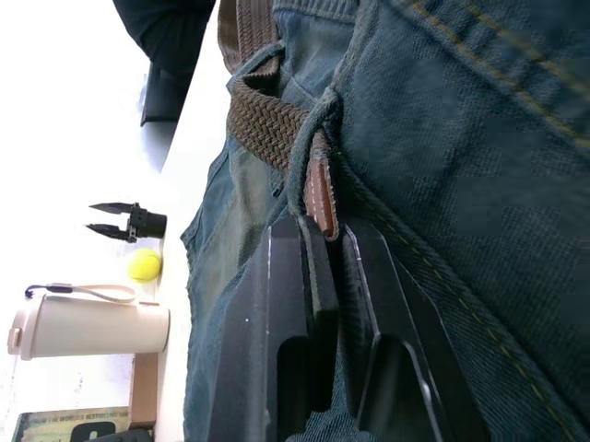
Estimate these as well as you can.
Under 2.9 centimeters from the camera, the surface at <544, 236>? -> No
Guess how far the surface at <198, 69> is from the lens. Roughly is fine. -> 69 centimeters
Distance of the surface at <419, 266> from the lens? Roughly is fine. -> 9 centimeters
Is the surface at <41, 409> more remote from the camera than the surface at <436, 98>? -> Yes
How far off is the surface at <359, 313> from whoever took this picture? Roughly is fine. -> 6 centimeters
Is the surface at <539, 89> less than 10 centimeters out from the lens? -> Yes
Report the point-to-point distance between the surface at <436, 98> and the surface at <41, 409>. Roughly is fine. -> 67 centimeters
